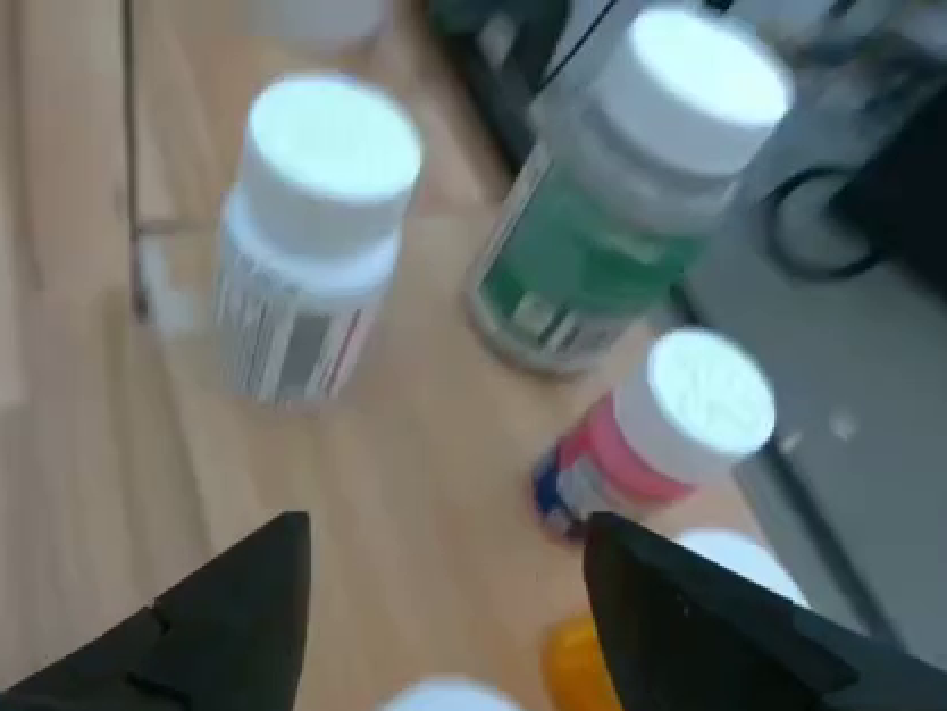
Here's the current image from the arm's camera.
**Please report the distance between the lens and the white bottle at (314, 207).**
The distance between the lens and the white bottle at (314, 207) is 0.171 m.

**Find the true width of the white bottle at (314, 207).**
For the white bottle at (314, 207), the width is 0.048 m.

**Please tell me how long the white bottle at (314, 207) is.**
The estimated length of the white bottle at (314, 207) is 0.097 m.

